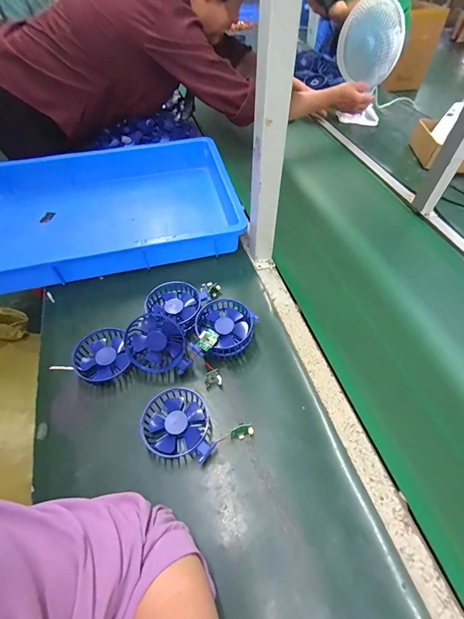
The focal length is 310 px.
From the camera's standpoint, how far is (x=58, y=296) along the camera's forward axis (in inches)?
25.15

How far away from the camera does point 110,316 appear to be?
617 millimetres

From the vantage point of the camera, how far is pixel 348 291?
64.2 cm

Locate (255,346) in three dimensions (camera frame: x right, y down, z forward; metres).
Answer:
(0.041, 0.060, 0.529)

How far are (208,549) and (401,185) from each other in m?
0.891

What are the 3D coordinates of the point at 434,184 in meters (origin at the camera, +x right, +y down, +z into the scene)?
(0.460, -0.283, 0.677)

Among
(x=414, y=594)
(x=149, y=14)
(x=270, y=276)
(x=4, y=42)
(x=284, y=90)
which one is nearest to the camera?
(x=414, y=594)

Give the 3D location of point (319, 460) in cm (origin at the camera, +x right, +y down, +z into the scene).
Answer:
(11.6, 19.7, 41.8)

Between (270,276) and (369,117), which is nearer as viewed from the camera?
(270,276)

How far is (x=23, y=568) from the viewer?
0.677 ft

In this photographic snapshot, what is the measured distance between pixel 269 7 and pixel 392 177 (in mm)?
642

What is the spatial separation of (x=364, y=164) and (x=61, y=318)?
2.830 ft

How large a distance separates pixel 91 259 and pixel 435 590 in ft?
2.211

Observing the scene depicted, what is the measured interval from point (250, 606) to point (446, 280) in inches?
25.25

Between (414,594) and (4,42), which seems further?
(4,42)

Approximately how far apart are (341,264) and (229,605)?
57.2 centimetres

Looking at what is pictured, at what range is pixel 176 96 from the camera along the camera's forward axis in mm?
1137

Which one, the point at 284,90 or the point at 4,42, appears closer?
the point at 284,90

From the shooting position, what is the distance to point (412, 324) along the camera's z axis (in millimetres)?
618

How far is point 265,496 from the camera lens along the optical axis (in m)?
0.410

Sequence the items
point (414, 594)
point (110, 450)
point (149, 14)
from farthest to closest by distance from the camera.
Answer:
point (149, 14)
point (110, 450)
point (414, 594)

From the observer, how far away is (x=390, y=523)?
0.382 m

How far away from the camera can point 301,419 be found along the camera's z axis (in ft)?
1.484
